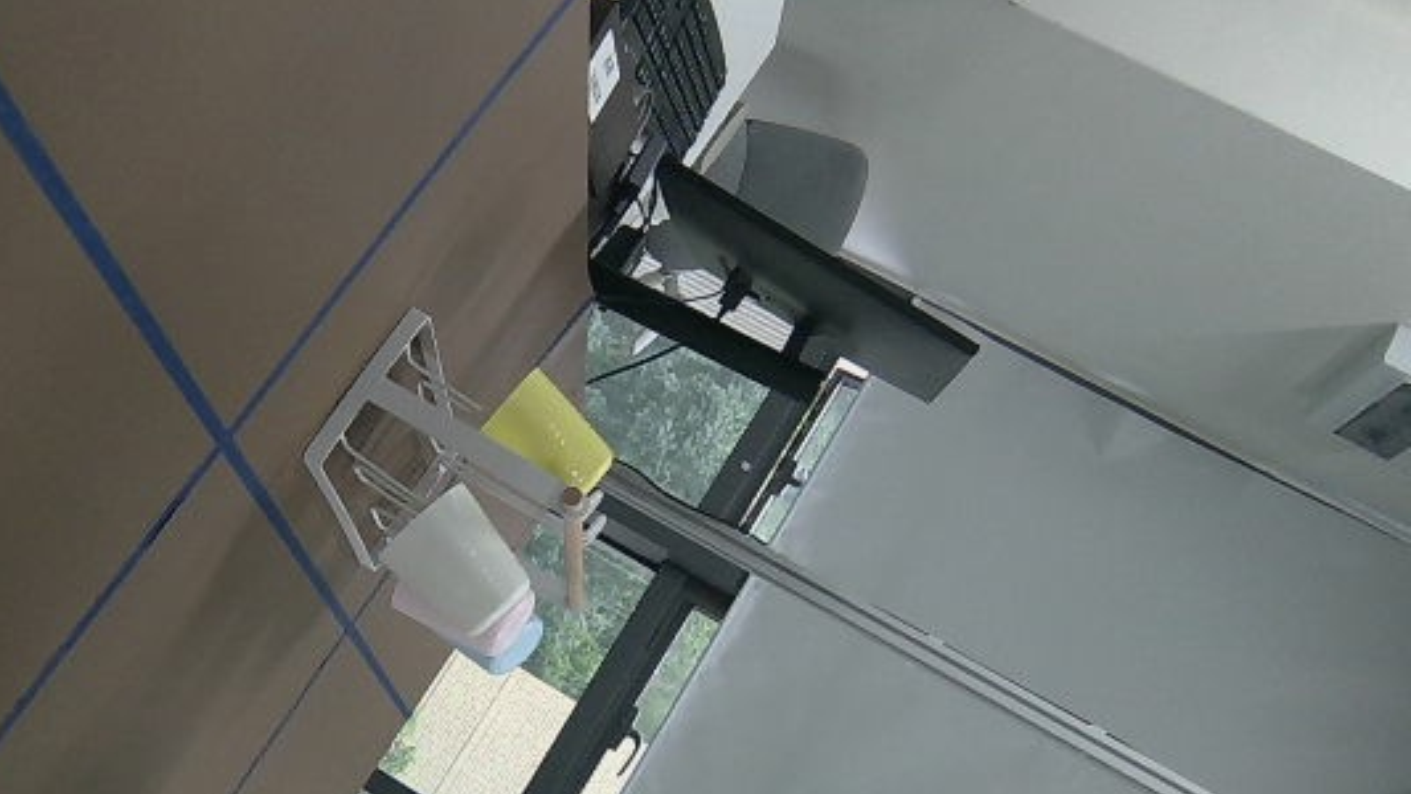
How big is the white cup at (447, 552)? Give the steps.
Actual size ≈ 8.2 cm
Endpoints: (418, 517), (500, 614)
Size in pixels = √((500 − 418)² + (614 − 517)²) = 127 px
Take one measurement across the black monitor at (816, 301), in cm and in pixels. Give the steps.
Actual size ≈ 31.3 cm
Endpoints: (669, 218), (951, 377)
Size in pixels = √((951 − 669)² + (377 − 218)²) = 324 px
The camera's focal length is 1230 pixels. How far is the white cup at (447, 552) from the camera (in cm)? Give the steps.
Depth = focal length × actual size / size in pixels = 1230 × 8.2 / 127 = 79.4 cm
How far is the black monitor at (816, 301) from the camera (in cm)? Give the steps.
Depth = focal length × actual size / size in pixels = 1230 × 31.3 / 324 = 118.8 cm
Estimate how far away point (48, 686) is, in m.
0.67
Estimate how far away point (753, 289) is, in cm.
130.5
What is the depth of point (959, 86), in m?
2.42
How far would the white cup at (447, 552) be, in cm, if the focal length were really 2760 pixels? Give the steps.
Depth = focal length × actual size / size in pixels = 2760 × 8.2 / 127 = 178.2 cm
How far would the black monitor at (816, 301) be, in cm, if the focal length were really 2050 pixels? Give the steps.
Depth = focal length × actual size / size in pixels = 2050 × 31.3 / 324 = 198.0 cm
